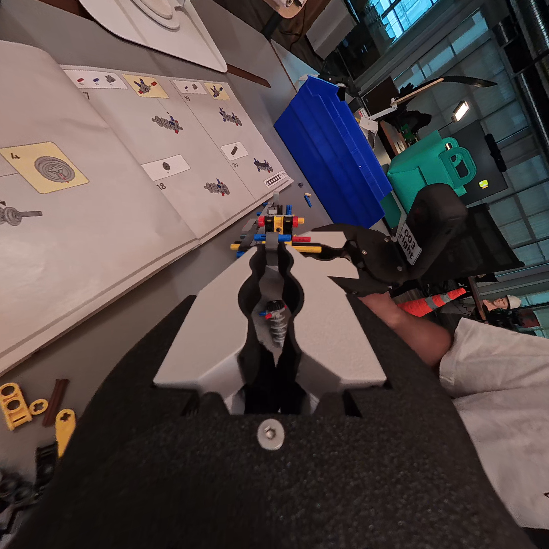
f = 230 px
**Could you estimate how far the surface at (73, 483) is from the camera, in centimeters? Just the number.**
4.6

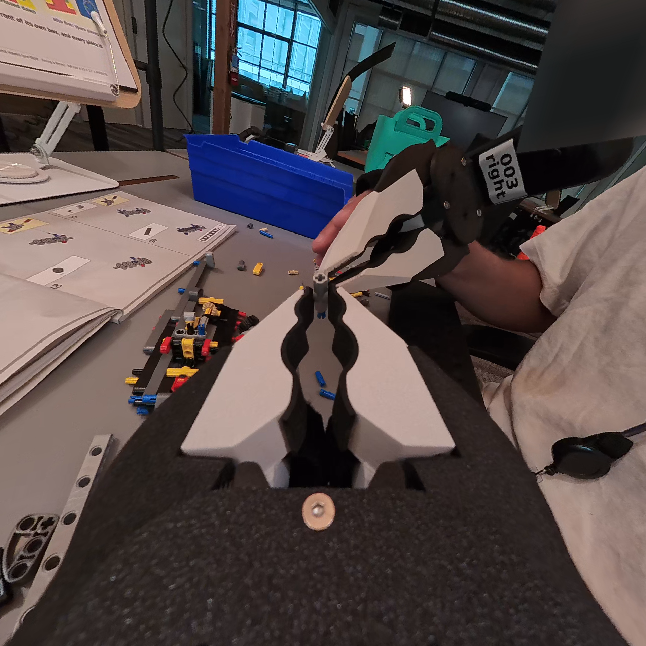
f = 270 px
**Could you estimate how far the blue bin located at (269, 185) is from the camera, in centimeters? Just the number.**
46.7

